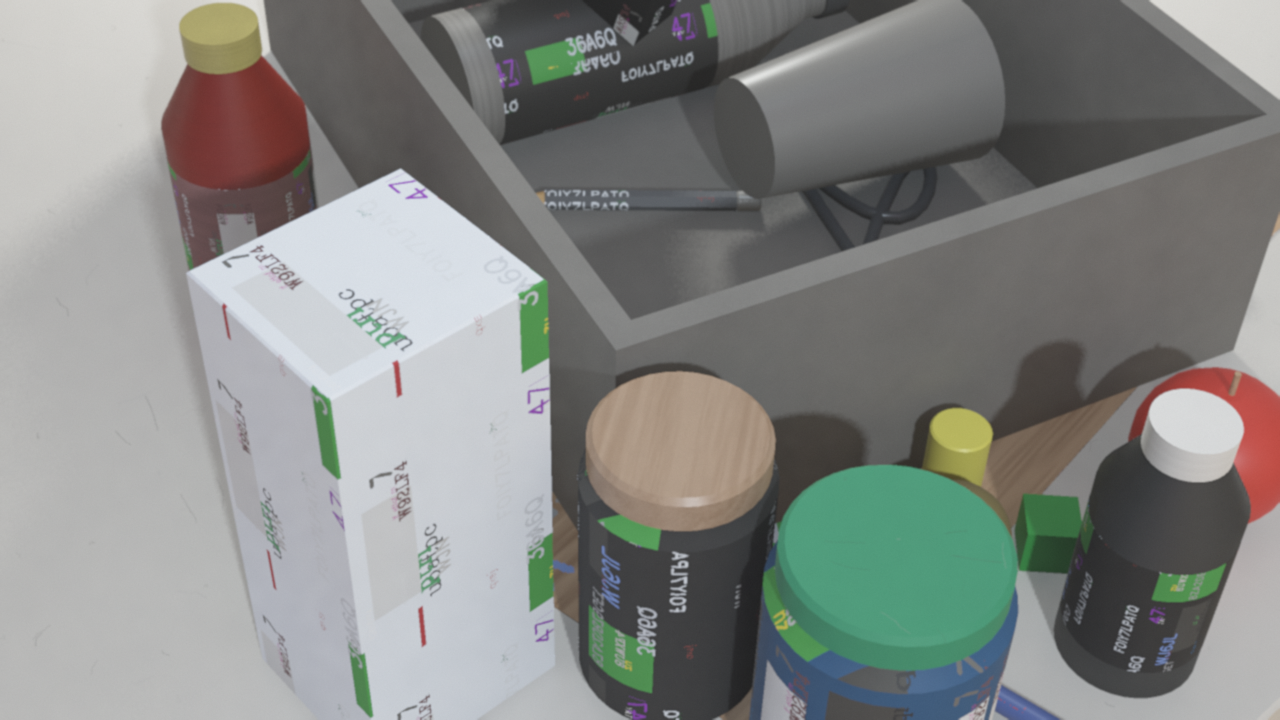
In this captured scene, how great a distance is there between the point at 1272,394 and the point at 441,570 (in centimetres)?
32.8

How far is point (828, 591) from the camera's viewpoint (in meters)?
0.527

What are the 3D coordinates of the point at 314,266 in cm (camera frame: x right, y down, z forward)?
(-9.5, -2.7, 52.6)

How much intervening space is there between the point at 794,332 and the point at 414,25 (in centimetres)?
39.8

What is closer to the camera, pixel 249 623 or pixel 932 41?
pixel 249 623

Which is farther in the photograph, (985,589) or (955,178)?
(955,178)

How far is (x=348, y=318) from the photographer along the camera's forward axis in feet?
1.673

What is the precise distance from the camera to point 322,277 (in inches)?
20.58

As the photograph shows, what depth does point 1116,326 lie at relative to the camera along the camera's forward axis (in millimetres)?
725

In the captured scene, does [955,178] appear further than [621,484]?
Yes

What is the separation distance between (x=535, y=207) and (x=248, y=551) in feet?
0.520

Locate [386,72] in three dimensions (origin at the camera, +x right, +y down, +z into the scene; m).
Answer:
(-0.105, -0.119, 0.746)

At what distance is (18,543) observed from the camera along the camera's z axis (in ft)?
2.251

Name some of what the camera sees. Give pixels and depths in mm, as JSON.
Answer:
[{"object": "cube", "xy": [1047, 532], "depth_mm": 673}, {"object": "bottle", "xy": [1155, 549], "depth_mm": 592}]

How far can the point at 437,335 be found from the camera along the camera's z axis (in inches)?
19.90

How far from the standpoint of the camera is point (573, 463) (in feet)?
2.212

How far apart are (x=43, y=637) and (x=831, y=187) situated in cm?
40.4

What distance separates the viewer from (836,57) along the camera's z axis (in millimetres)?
796
